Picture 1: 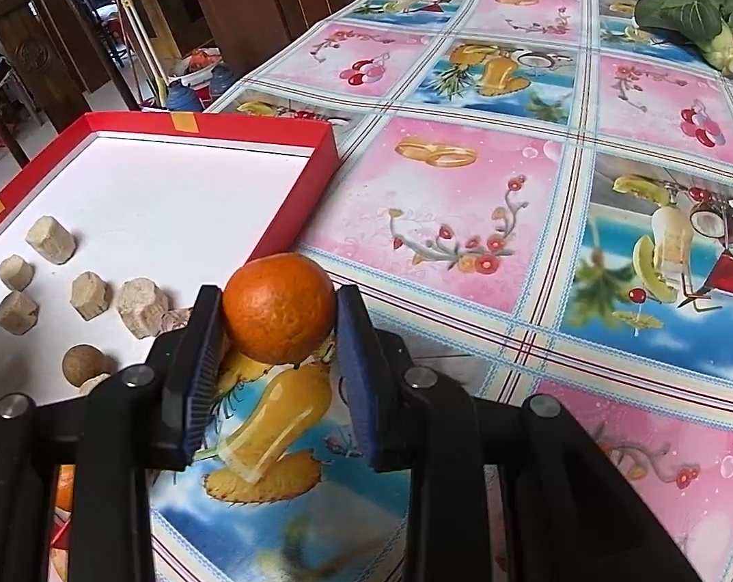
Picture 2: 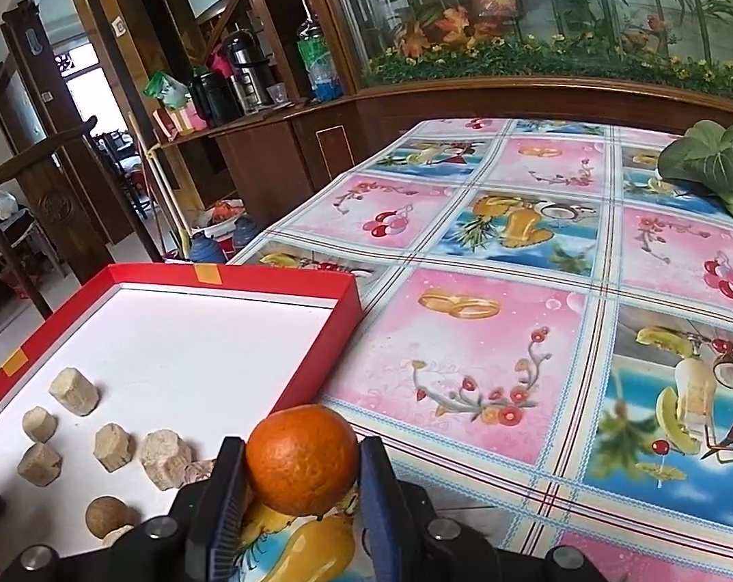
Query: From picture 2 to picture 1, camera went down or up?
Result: Down.
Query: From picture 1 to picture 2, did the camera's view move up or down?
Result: Up.
